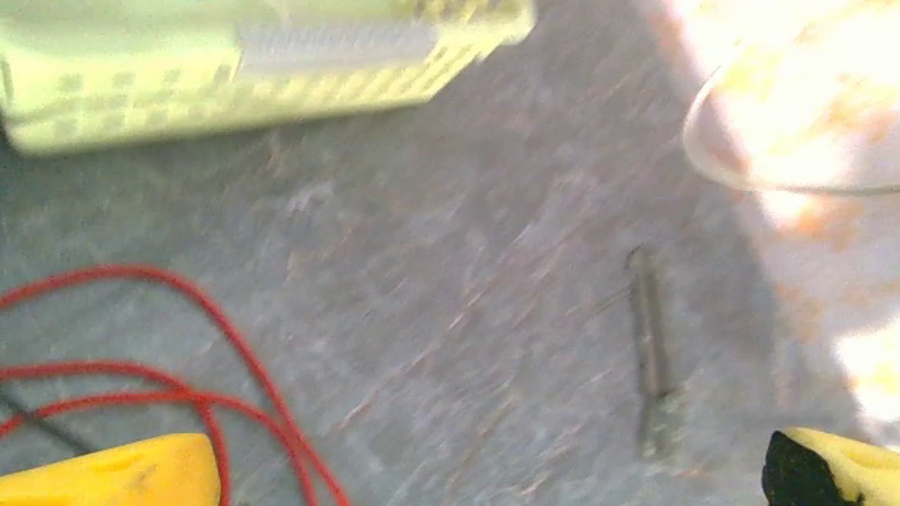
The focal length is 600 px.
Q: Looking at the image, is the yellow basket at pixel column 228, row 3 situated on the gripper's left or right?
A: left
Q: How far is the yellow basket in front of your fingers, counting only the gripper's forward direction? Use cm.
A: 22.8
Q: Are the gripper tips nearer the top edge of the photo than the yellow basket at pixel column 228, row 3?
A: no
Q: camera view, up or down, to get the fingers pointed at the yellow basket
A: up
